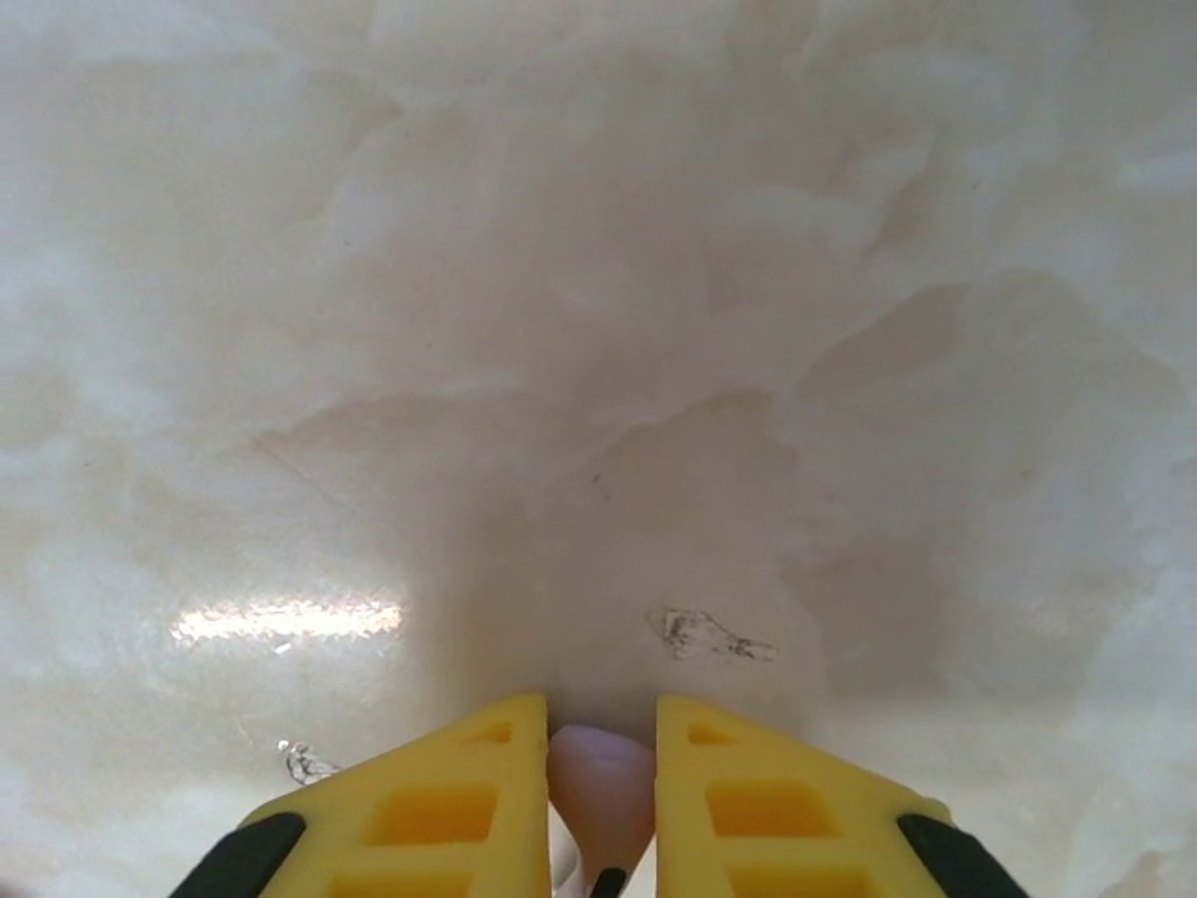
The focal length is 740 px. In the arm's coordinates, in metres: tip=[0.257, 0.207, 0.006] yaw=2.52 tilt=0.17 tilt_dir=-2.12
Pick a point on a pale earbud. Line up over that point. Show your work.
Pale earbud: at (599, 796)
Going straight down, the gripper lands at: (603, 734)
Error right in the picture ≈ -0.001 m
Error up in the picture ≈ -0.004 m
Picture right, in the arm's axes = (cos(yaw), sin(yaw)) = (cos(2.52), sin(2.52)) = (-0.813, 0.582)
Picture up, in the arm's axes = (-sin(yaw), cos(yaw)) = (-0.582, -0.813)
Move = error right × picture right + error up × picture up = -0.001 × (-0.813, 0.582) + (-0.004) × (-0.582, -0.813) = (0.003, 0.003) m
Goal = tip + move = (0.257, 0.207) + (0.003, 0.003) = (0.260, 0.210) m
Length of the move = √(0.003² + 0.003²) = 0.004 m
Lined up before moving (within 0.02 m)? 0.004 < 0.02, so yes
